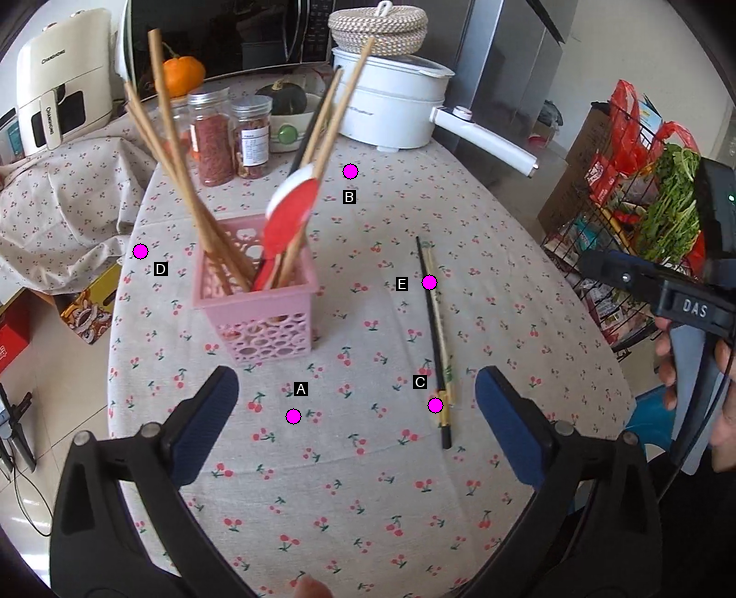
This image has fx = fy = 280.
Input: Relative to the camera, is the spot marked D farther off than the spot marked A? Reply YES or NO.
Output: YES
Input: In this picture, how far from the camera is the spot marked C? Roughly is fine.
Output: 224 mm
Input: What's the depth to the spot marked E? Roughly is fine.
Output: 304 mm
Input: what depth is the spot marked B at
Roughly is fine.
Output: 425 mm
